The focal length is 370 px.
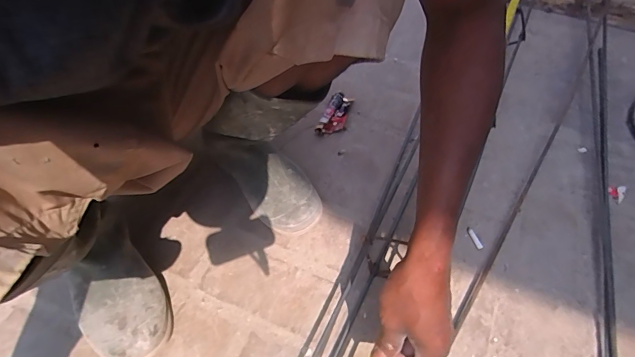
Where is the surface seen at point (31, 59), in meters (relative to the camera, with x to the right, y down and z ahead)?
(-0.139, -0.058, 0.182)

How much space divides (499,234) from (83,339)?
60.9 centimetres

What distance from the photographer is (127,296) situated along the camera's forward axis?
481mm

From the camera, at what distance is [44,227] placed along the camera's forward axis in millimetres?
281

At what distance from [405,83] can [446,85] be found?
1.542ft

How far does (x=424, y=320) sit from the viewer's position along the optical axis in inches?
13.42

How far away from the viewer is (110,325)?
46.2 cm

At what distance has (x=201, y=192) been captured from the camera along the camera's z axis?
0.631 m

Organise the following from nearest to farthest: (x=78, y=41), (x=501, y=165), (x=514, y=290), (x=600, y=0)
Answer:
(x=78, y=41) → (x=514, y=290) → (x=501, y=165) → (x=600, y=0)

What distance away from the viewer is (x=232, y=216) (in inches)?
23.86

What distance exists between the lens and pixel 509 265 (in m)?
0.563

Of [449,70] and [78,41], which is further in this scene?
[449,70]

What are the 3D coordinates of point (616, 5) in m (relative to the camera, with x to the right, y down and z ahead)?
(0.702, -0.407, 0.875)

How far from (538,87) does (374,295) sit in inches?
23.44

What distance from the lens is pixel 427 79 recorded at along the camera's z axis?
368 mm

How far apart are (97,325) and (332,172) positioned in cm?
40.8

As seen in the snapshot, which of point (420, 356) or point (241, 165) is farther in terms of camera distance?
point (241, 165)

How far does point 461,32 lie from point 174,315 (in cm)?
48.6

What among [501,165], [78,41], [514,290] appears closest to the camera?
[78,41]

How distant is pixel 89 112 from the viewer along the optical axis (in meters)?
0.276

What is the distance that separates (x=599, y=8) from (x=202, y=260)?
100.3 cm

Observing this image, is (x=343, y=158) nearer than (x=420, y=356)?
No

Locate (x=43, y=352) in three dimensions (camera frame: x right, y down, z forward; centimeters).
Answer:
(-35.2, 22.3, 47.8)
